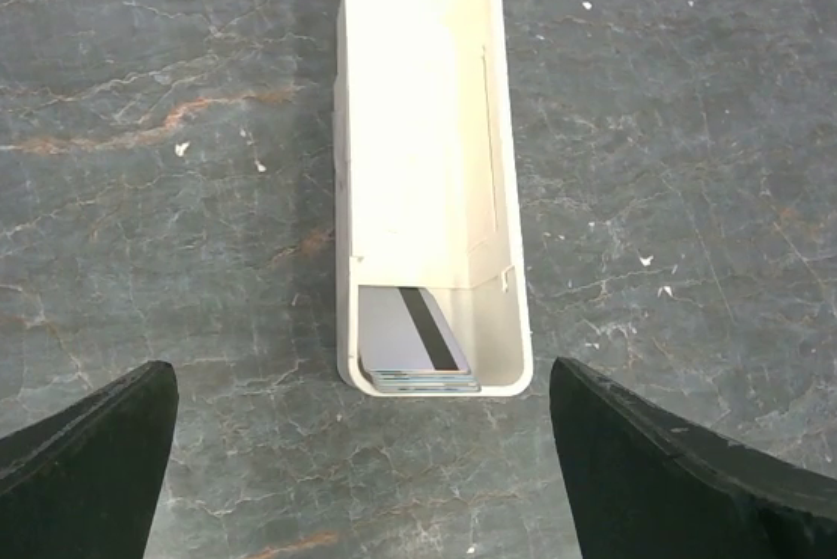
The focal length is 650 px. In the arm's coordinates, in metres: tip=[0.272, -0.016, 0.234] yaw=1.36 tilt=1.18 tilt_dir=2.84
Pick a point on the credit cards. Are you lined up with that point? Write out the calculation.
Credit cards: pixel (408, 339)
Where the gripper would land if lowered straight down: (274, 438)
Offset right in the picture ≈ 0.064 m
Offset up in the picture ≈ 0.049 m
Picture right, in the arm's axes = (cos(yaw), sin(yaw)) = (cos(1.36), sin(1.36)) = (0.209, 0.978)
Picture up, in the arm's axes = (-sin(yaw), cos(yaw)) = (-0.978, 0.209)
Move = offset right × picture right + offset up × picture up = 0.064 × (0.209, 0.978) + 0.049 × (-0.978, 0.209) = (-0.035, 0.073) m
New position = tip + move = (0.272, -0.016) + (-0.035, 0.073) = (0.237, 0.057) m
Distance to move = √((-0.035)² + 0.073²) = 0.081 m
Lined up (within 0.02 m)? 0.081 ≥ 0.02, so no
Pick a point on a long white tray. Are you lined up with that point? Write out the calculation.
Long white tray: pixel (422, 50)
Where the gripper would land if lowered straight down: (274, 438)
Offset right in the picture ≈ 0.089 m
Offset up in the picture ≈ 0.257 m
Picture right, in the arm's axes = (cos(yaw), sin(yaw)) = (cos(1.36), sin(1.36)) = (0.209, 0.978)
Picture up, in the arm's axes = (-sin(yaw), cos(yaw)) = (-0.978, 0.209)
Move = offset right × picture right + offset up × picture up = 0.089 × (0.209, 0.978) + 0.257 × (-0.978, 0.209) = (-0.233, 0.141) m
New position = tip + move = (0.272, -0.016) + (-0.233, 0.141) = (0.039, 0.125) m
Distance to move = √((-0.233)² + 0.141²) = 0.272 m
Lined up (within 0.02 m)? 0.272 ≥ 0.02, so no
